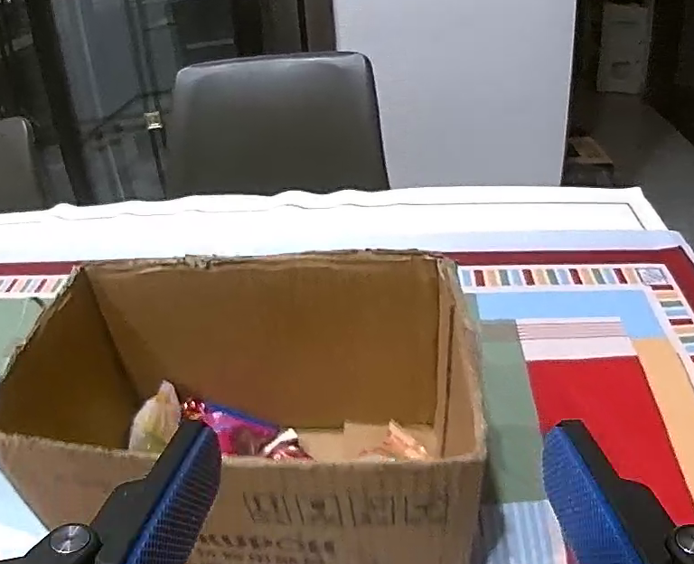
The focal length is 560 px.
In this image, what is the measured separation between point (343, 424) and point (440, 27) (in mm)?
1129

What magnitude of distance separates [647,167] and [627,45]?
117.3 centimetres

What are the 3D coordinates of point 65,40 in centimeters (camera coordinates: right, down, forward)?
(-87.2, -73.0, 143.5)

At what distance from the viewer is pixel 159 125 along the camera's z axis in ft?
5.24

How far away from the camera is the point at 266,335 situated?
0.35 m

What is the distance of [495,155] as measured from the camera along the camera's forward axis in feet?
4.67

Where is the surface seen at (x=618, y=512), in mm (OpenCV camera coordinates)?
(45, 39, 79)

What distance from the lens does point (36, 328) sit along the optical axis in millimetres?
278

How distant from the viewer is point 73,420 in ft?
1.00

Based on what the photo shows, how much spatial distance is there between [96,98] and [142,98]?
16.7 centimetres

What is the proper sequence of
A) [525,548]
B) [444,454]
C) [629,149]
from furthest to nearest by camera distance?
[629,149], [444,454], [525,548]

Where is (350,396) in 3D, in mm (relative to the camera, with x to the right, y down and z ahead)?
(2, 77, 372)

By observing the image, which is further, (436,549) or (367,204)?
(367,204)

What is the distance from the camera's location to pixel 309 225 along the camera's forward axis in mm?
637

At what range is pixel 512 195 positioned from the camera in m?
0.67

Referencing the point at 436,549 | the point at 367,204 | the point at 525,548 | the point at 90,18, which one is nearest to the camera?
the point at 436,549

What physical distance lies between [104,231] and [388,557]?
1.914ft

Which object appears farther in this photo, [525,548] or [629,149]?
[629,149]

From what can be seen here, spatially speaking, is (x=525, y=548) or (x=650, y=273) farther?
(x=650, y=273)

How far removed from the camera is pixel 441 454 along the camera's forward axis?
358 millimetres

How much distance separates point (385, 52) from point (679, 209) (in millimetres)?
1454

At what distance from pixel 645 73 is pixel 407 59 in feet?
8.27

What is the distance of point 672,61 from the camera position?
8.808 ft
